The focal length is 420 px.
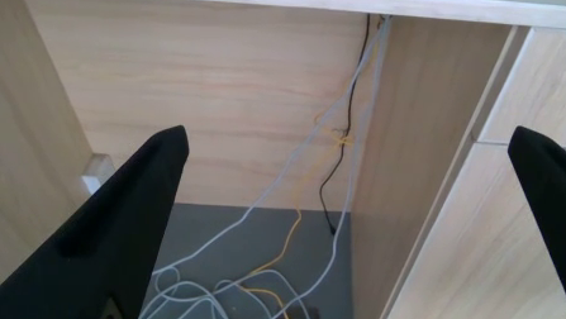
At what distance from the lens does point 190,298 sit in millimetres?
1180

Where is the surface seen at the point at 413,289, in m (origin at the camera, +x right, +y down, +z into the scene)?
(0.209, 0.207, 0.660)

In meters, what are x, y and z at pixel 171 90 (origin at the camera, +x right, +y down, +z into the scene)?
(-0.265, -0.166, 1.052)

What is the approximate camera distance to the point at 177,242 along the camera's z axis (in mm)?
1288

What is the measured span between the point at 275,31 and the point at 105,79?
437mm

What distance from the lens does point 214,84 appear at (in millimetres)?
1024

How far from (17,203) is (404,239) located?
80.4 cm

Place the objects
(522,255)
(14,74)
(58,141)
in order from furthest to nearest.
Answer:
(58,141), (14,74), (522,255)

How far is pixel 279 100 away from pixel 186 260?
55.0 centimetres

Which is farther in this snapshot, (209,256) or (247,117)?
(209,256)

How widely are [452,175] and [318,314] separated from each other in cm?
77.3

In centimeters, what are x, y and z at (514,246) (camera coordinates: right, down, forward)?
(30.8, 11.6, 53.8)

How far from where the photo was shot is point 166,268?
1236 mm

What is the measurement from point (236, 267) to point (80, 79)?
24.97 inches

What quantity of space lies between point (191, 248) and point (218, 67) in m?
0.561

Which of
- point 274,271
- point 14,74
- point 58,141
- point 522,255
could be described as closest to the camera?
point 522,255

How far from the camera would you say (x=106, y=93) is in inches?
42.46

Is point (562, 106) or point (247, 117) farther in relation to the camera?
point (247, 117)

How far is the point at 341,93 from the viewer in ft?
3.271

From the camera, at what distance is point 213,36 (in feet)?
3.048

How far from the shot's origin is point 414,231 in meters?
0.603

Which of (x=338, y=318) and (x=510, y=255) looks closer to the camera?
(x=510, y=255)

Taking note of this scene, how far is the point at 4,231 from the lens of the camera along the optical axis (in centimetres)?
91.8
